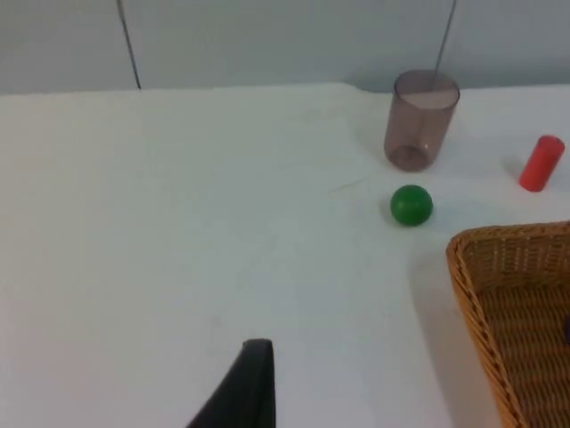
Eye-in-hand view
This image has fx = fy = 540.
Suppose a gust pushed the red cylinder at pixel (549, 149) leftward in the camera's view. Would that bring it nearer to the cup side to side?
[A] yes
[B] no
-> [A] yes
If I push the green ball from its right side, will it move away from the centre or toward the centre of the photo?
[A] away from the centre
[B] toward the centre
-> [B] toward the centre
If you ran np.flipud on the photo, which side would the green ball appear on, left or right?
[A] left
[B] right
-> [B] right
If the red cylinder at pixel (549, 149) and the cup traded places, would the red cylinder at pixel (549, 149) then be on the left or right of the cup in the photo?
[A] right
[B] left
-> [B] left
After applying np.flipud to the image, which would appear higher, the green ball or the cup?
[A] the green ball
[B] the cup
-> [A] the green ball
